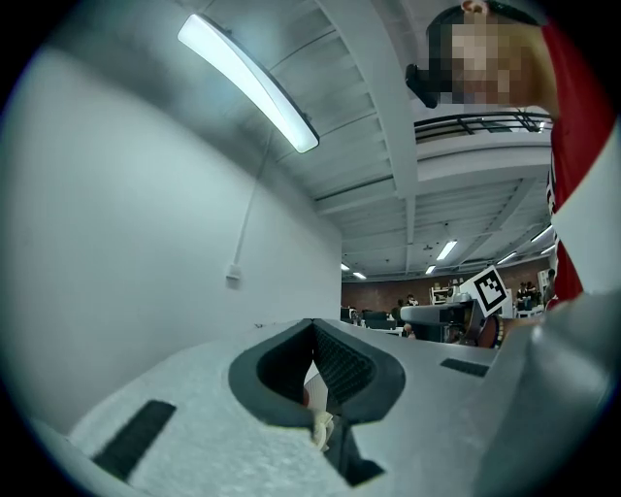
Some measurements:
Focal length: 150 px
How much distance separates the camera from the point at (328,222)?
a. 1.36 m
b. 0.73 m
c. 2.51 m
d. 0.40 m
c.
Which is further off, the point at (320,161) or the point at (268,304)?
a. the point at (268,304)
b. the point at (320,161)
b.
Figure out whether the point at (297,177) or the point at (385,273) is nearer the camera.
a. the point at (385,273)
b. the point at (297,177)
b.
